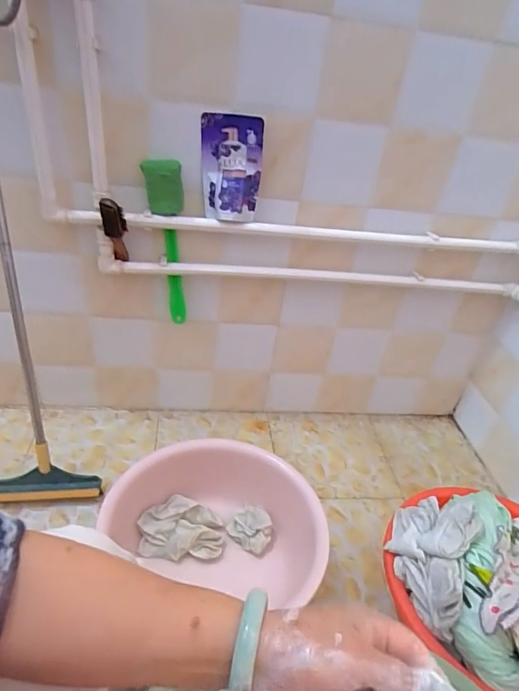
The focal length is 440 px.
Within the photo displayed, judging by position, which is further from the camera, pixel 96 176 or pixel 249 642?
pixel 96 176

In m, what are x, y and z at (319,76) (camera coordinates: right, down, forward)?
(0.132, -0.592, 1.012)

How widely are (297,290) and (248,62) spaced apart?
1.717 feet

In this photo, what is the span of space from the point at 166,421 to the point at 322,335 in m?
0.463

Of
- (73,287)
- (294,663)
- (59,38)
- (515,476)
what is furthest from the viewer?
(515,476)

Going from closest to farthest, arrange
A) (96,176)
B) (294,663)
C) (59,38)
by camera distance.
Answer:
(294,663), (59,38), (96,176)

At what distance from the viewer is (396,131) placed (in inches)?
32.93

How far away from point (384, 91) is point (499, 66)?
0.879 feet

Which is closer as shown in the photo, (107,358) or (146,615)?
(146,615)

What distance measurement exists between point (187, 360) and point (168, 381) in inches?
3.38

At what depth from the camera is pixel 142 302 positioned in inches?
37.93

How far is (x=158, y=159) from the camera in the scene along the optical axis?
0.811 metres

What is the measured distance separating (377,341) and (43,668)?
0.986 meters

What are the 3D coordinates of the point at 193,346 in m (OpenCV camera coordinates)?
(-0.161, 0.005, 1.066)

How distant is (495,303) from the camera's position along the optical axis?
1.062m

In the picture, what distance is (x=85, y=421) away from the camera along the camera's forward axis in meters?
1.098

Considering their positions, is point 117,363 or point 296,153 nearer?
point 296,153

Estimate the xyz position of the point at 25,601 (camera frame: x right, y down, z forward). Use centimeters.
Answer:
(-15.6, 17.1, 27.8)

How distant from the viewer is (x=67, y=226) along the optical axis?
0.833 metres

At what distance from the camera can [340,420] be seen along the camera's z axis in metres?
1.242

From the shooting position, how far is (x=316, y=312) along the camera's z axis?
3.442 ft

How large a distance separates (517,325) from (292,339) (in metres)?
0.525

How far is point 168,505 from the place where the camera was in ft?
2.860
